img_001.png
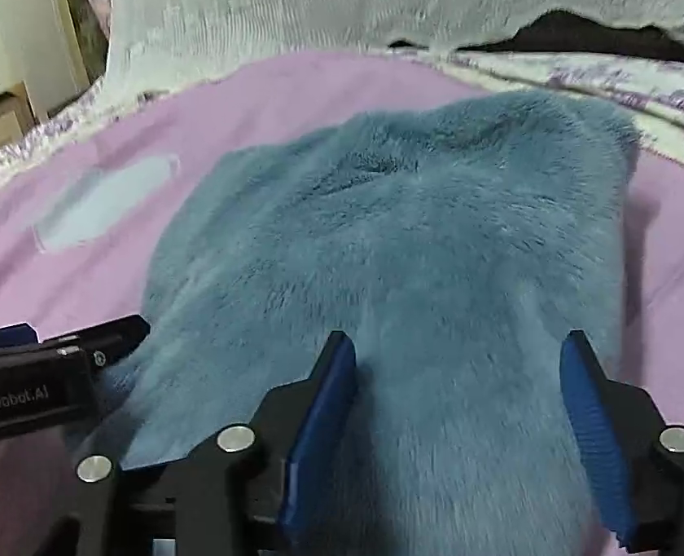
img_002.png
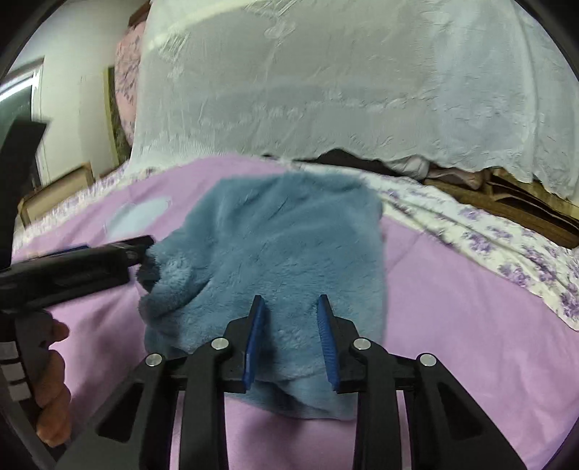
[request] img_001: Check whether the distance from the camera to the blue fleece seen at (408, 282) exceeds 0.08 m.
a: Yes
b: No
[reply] a
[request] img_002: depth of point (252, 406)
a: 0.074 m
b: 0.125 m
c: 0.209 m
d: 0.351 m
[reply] b
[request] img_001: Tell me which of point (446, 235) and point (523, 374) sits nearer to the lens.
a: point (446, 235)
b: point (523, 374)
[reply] b
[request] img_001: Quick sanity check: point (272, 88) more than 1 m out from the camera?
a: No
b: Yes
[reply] a
